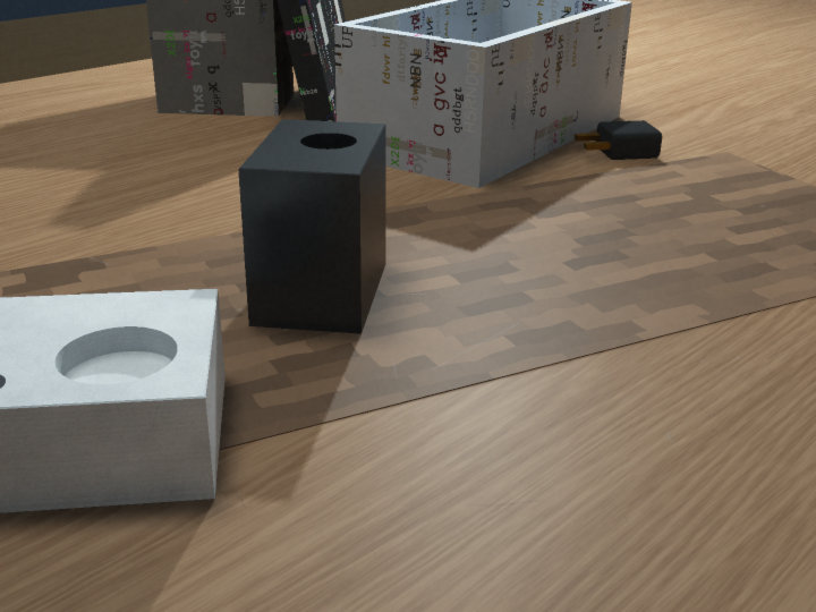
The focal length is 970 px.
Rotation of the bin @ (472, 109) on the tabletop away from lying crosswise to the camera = 55°
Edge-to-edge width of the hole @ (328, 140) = 3cm
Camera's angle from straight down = 64°
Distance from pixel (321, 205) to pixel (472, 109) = 23cm
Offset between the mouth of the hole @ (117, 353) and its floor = 1cm
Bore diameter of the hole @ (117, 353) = 4cm
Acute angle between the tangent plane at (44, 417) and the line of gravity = 0°
